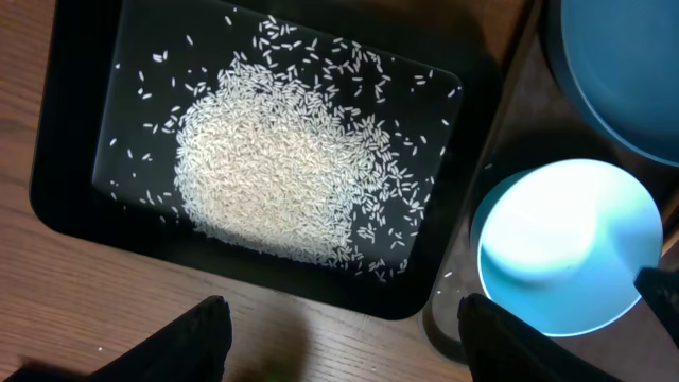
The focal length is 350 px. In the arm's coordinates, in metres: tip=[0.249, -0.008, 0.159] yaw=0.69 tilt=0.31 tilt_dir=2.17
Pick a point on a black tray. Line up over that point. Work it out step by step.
Black tray: pixel (73, 191)
Where the gripper would land: (333, 203)
Gap right in the image ≈ -0.188 m
Gap up in the image ≈ 0.010 m
Image right, in the arm's axes = (cos(yaw), sin(yaw)) = (cos(0.69), sin(0.69)) = (0.771, 0.637)
Image up, in the arm's axes = (-sin(yaw), cos(yaw)) = (-0.637, 0.771)
Move = gap right · image right + gap up · image up = -0.188 · (0.771, 0.637) + 0.010 · (-0.637, 0.771) = (-0.151, -0.112) m
Target = tip + move = (0.249, -0.008) + (-0.151, -0.112) = (0.098, -0.120) m
Length of the move = √((-0.151)² + (-0.112)²) = 0.188 m
Lined up before the move (within 0.02 m)? 0.188 ≥ 0.02, so no
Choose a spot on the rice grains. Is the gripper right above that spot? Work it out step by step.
Rice grains: pixel (265, 169)
Where the gripper would land: (333, 203)
Gap right in the image ≈ -0.051 m
Gap up in the image ≈ 0.026 m
Image right, in the arm's axes = (cos(yaw), sin(yaw)) = (cos(0.69), sin(0.69)) = (0.771, 0.637)
Image up, in the arm's axes = (-sin(yaw), cos(yaw)) = (-0.637, 0.771)
Move = gap right · image right + gap up · image up = -0.051 · (0.771, 0.637) + 0.026 · (-0.637, 0.771) = (-0.056, -0.012) m
Target = tip + move = (0.249, -0.008) + (-0.056, -0.012) = (0.193, -0.020) m
Length of the move = √((-0.056)² + (-0.012)²) = 0.057 m
Lined up (within 0.02 m)? 0.057 ≥ 0.02, so no
